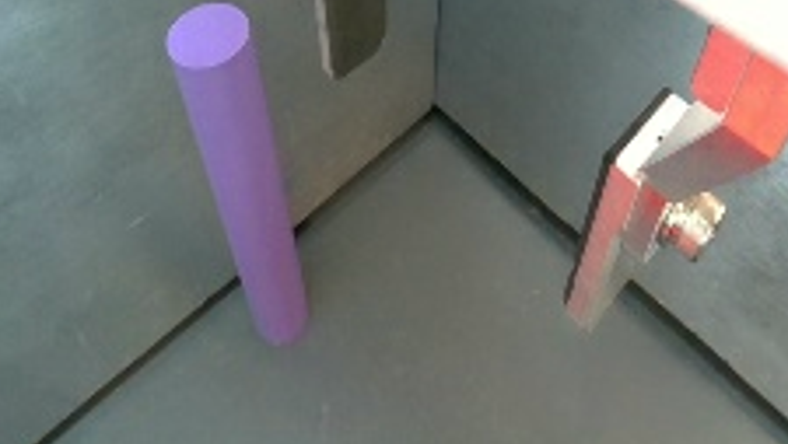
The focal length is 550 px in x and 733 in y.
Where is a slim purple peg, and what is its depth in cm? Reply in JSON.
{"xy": [211, 54], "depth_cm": 21.1}
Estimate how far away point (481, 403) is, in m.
0.309
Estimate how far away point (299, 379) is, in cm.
31.6
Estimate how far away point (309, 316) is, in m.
0.336
